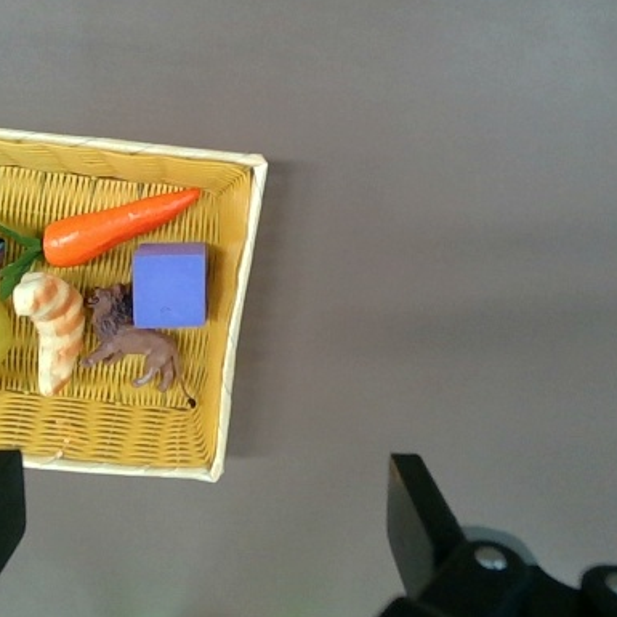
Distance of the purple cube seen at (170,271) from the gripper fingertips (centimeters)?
35.6 centimeters
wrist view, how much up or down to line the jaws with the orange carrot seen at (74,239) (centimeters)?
up 1.8 centimeters
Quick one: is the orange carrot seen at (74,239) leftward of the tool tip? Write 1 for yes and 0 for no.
1
